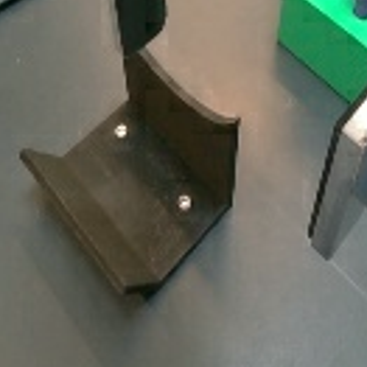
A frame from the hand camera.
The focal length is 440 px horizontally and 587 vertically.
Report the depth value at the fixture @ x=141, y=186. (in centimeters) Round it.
About 35cm.
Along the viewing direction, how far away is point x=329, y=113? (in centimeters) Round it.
About 38cm.
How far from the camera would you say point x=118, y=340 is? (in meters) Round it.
About 0.30m.
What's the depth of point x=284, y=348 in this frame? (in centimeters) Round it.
About 29cm.
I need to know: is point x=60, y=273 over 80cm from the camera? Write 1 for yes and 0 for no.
0
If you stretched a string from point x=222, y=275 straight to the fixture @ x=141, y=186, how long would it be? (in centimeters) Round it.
About 8cm.
